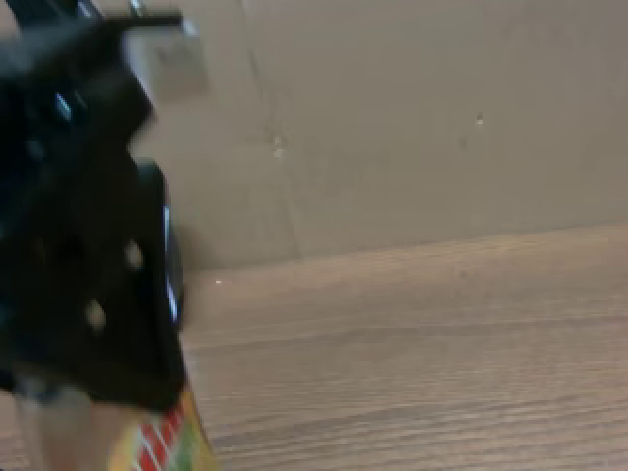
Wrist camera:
range to the surface at 209,303: 24.0 inches
closer one (the surface at 181,181, the surface at 417,30): the surface at 417,30
the surface at 391,458 z distance from camera: 14.3 inches
